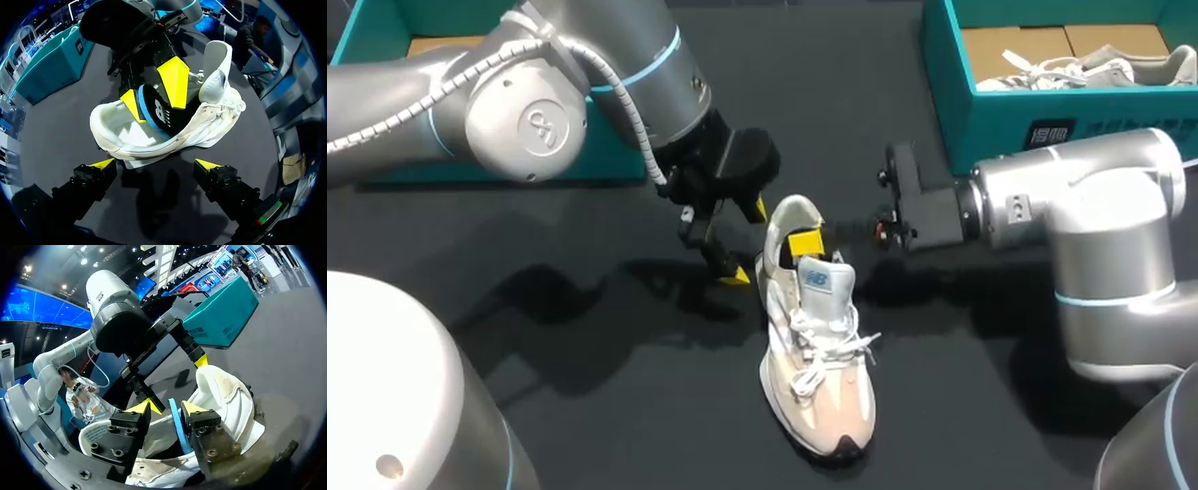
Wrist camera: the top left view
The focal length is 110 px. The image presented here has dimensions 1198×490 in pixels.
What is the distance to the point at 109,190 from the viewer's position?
0.15m

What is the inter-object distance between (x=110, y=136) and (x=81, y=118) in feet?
0.58

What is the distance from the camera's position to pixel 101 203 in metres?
0.14

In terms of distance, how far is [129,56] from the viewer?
115 mm

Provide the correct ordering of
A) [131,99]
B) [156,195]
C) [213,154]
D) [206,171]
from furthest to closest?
1. [213,154]
2. [156,195]
3. [131,99]
4. [206,171]

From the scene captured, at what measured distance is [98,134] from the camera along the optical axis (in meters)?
0.08

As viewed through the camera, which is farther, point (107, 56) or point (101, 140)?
point (107, 56)

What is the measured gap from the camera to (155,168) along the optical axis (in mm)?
179

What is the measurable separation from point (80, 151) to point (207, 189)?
0.23m

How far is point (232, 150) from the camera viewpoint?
19.8 cm

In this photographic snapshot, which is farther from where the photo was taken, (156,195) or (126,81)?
(156,195)

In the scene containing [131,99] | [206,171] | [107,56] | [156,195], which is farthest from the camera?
[107,56]

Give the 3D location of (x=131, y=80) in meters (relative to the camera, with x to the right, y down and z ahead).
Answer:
(-0.033, -0.049, 0.116)

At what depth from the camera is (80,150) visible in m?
0.18

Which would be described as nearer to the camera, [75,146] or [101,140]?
[101,140]

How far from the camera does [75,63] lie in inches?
8.34

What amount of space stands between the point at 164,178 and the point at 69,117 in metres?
0.26

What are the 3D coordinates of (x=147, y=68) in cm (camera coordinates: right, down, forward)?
(-3.6, -14.9, 27.2)

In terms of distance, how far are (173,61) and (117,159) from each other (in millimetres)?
178

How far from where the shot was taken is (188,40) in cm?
38.0

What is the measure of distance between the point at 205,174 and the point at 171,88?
77mm

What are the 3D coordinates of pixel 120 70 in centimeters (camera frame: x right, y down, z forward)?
(-5.7, -7.5, 13.5)

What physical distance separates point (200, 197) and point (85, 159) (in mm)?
237
